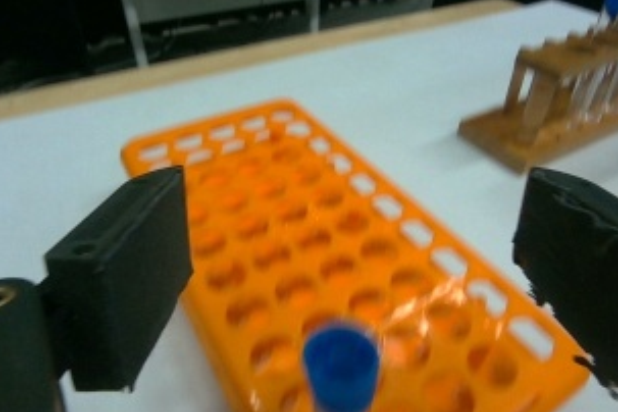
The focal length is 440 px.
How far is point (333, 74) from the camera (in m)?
0.47
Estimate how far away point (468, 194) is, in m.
0.32
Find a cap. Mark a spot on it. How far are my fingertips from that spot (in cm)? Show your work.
Where the fingertips would meet: pixel (350, 207), depth ≈ 11.4 cm
Cap: pixel (341, 368), depth ≈ 9.4 cm
Ahead = object depth − fingertip depth = 9.4 − 11.4 = -2.0 cm
Right of the fingertips ≈ -0.3 cm
Down from the fingertips ≈ 3.3 cm
Total distance = √(ahead² + right² + down²) = √((-2.0)² + (-0.3)² + 3.3²) = 3.9 cm
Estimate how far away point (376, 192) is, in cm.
24.3
